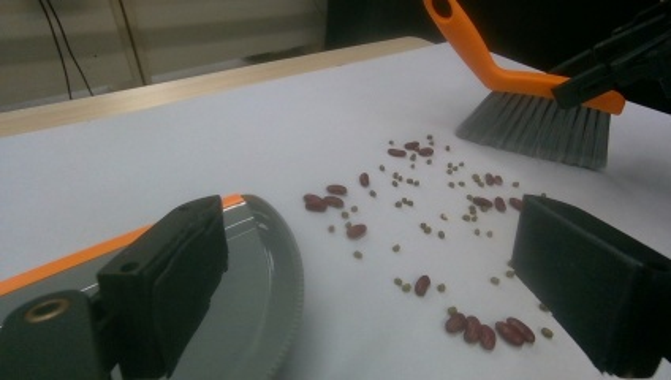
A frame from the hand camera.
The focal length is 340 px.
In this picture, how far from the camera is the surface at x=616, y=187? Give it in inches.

12.6 in

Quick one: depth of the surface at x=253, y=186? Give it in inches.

10.9 in

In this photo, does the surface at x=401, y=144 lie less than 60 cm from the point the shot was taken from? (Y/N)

Y

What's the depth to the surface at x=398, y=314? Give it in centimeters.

20.2 cm

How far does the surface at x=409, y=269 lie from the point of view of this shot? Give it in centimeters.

22.7 cm

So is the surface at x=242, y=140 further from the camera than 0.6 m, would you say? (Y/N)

N

